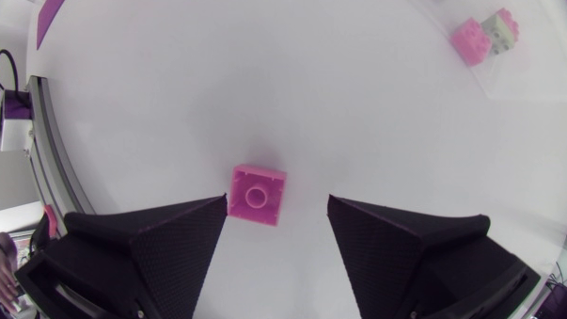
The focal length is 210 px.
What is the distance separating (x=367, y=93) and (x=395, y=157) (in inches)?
1.92

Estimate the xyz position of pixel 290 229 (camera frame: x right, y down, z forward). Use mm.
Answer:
(5, 50, 147)

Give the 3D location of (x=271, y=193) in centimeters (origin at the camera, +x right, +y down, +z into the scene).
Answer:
(-0.7, 2.1, 13.0)

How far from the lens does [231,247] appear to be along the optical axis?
0.15 m

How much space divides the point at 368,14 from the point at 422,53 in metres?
0.05

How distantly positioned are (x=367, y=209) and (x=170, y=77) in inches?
6.32

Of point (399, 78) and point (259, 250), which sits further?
point (259, 250)

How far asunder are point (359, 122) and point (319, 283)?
0.417 ft

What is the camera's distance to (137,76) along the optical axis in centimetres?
14.4

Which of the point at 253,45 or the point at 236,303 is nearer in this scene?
the point at 253,45

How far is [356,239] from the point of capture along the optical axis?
0.270ft

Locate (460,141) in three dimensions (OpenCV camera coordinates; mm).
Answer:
(145, -12, 130)

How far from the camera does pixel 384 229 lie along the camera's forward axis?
2.47 inches

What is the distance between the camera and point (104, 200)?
0.527ft

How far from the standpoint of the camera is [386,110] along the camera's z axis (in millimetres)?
133

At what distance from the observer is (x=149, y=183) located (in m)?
0.15

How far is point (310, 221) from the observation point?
0.14 m

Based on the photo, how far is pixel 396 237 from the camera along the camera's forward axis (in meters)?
0.06

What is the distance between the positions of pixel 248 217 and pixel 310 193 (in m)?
0.04

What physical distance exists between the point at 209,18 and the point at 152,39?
5.7 cm
